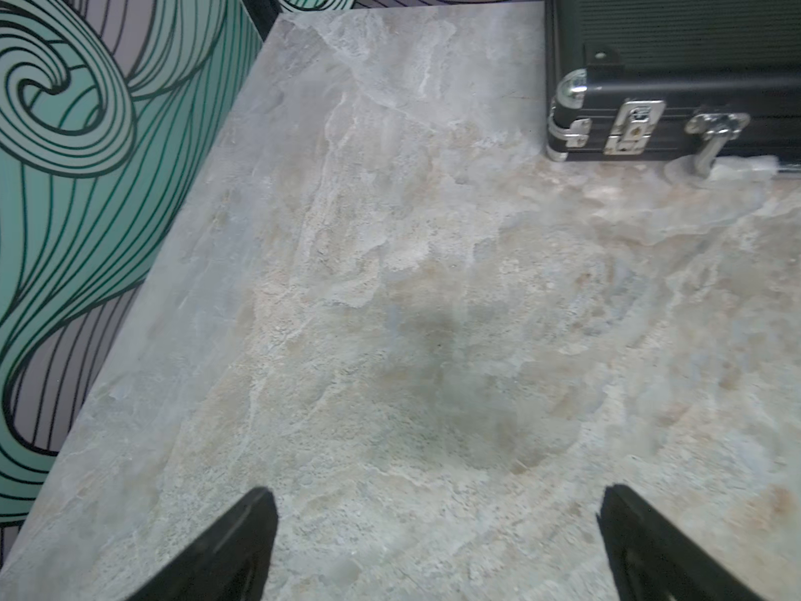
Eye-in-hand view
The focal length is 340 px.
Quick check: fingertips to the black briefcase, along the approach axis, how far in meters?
0.173 meters.
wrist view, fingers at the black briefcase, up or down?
Up.
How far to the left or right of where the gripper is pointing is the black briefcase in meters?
Right 0.212 meters.
